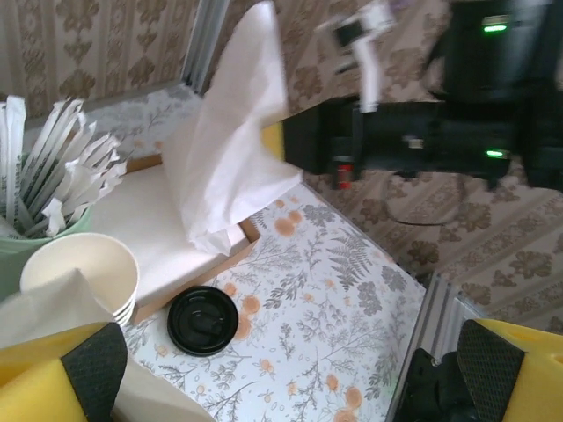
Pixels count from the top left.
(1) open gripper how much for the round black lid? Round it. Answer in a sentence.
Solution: The width across the round black lid works out to 4 in.
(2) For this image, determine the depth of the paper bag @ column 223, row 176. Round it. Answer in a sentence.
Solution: Relative to the camera, the paper bag @ column 223, row 176 sits at a depth of 13 in.
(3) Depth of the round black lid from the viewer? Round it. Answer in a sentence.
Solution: Along the camera's viewing axis, the round black lid is 18 in out.
